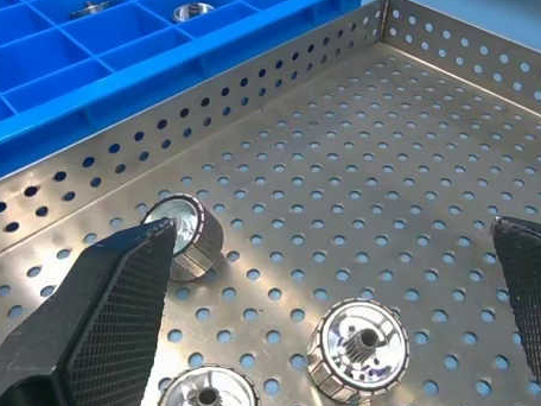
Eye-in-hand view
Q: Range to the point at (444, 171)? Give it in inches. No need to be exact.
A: 12
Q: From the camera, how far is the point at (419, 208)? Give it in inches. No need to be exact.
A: 11
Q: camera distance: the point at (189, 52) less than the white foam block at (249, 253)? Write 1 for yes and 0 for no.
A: not in view
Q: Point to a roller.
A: (358, 350)
